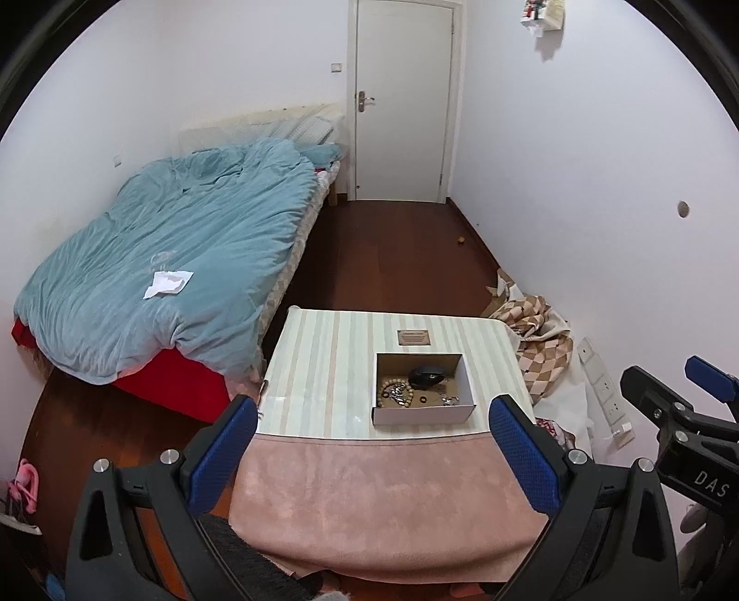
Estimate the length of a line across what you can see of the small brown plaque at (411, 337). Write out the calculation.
Real size ~ 7.5 cm
Edges: (398, 337), (429, 337)
Size in the image = 429 - 398 = 31 px
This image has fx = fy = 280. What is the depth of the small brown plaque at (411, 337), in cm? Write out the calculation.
Depth = focal length * real size / size in the image = 280 * 7.5 / 31 = 67.7 cm
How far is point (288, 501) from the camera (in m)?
0.379
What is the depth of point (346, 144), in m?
2.081
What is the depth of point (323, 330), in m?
0.676
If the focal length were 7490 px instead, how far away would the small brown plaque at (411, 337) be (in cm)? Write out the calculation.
Depth = focal length * real size / size in the image = 7490 * 7.5 / 31 = 1812.1 cm
